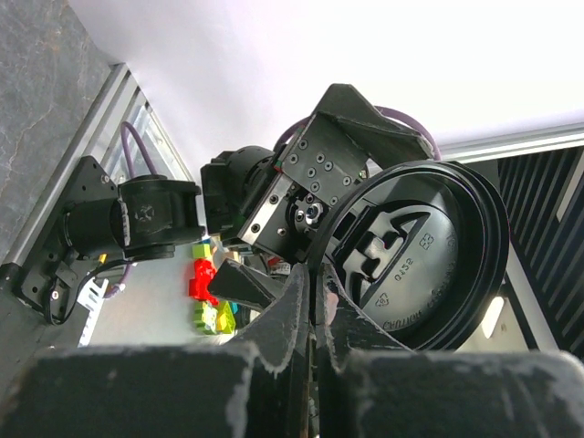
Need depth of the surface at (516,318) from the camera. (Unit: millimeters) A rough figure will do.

4036

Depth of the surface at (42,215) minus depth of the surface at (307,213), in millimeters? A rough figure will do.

181

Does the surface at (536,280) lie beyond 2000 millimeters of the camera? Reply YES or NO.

YES

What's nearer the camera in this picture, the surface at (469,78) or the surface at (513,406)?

surface at (513,406)

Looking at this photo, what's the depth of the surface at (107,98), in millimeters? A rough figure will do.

583

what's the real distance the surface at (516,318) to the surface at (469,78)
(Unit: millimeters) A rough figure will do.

4188

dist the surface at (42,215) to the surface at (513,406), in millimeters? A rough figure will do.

488

